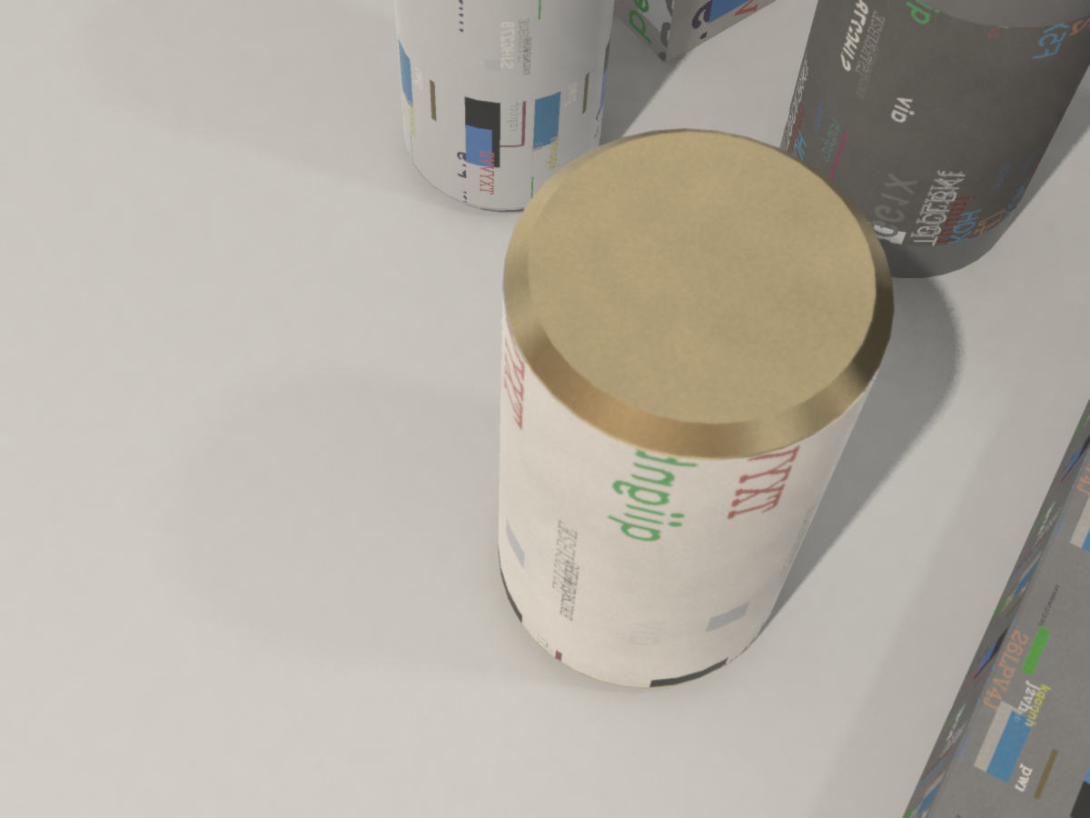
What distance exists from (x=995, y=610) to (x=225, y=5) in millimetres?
268

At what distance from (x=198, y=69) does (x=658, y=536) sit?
229 mm

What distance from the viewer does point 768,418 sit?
0.243 meters

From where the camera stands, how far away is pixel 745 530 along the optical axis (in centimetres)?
27.2

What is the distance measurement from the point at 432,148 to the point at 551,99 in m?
0.039

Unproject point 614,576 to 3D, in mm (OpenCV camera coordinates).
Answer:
(13, 32, 291)

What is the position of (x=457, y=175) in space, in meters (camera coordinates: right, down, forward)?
(-0.023, -0.060, 0.396)

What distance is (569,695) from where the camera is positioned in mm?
346

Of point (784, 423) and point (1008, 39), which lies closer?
point (784, 423)

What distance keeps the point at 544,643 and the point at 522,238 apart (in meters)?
0.117

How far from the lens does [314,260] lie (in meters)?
0.400

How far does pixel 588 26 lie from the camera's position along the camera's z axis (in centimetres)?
35.6

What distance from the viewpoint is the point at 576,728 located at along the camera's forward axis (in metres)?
0.343

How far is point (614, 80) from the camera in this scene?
1.418ft

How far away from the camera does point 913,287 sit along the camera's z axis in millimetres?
402

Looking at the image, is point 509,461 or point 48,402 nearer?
point 509,461
